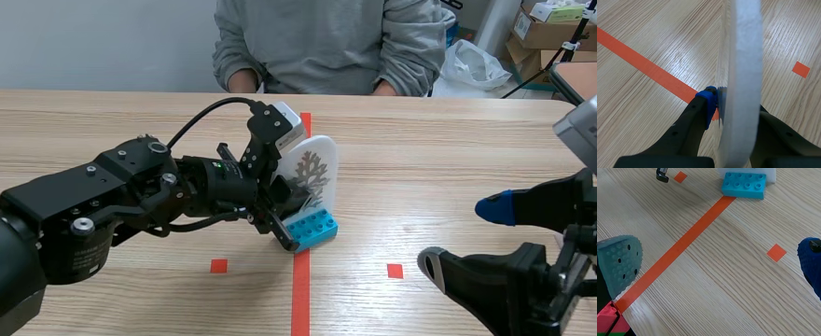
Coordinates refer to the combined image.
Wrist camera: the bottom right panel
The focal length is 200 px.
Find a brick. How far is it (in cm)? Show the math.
Position in the image: (744, 185)
Opposite edges: (723, 183), (765, 186)
Span in the image = √((765 - 723)² + (186 - 183)²) = 42 px
Real span ≈ 6.6 cm
Distance = focal length × real span / span in the image = 200 × 6.6 / 42 = 31.4 cm
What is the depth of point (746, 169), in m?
0.304
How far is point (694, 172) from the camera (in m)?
0.358
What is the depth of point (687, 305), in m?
0.270
